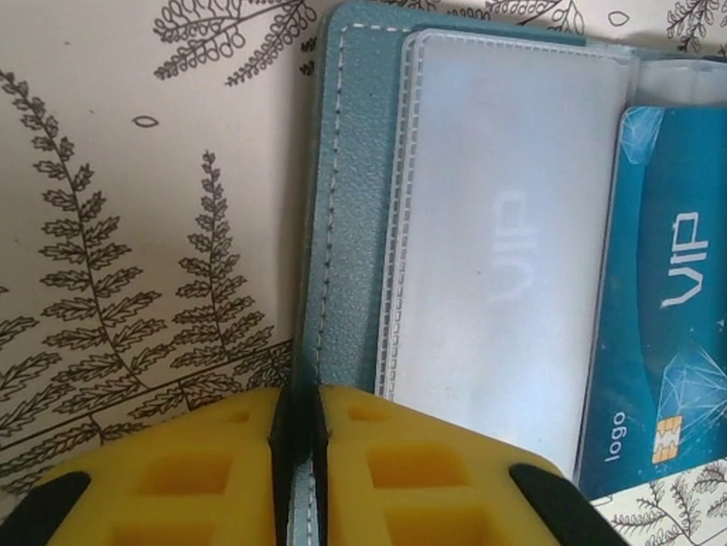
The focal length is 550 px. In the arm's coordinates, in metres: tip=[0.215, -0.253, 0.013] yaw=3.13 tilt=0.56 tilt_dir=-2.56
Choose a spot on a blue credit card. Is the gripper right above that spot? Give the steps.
Blue credit card: pixel (661, 393)
Where the gripper would land: (298, 409)
Gap right in the image: about 0.085 m
Gap up in the image: about -0.013 m, ignoring height (the point only appears above the landing spot because of the viewpoint)
Image right, in the arm's axes = (cos(yaw), sin(yaw)) = (cos(3.13), sin(3.13)) = (-1.000, 0.012)
Image up, in the arm's axes = (-sin(yaw), cos(yaw)) = (-0.012, -1.000)
Move = gap right * image right + gap up * image up = 0.085 * (-1.000, 0.012) + (-0.013) * (-0.012, -1.000) = (-0.085, 0.014) m
Target = tip + move = (0.215, -0.253) + (-0.085, 0.014) = (0.130, -0.239) m
Distance to move = sqrt((-0.085)^2 + 0.014^2) = 0.086 m
Lined up (within 0.02 m)? 0.086 >= 0.02, so no
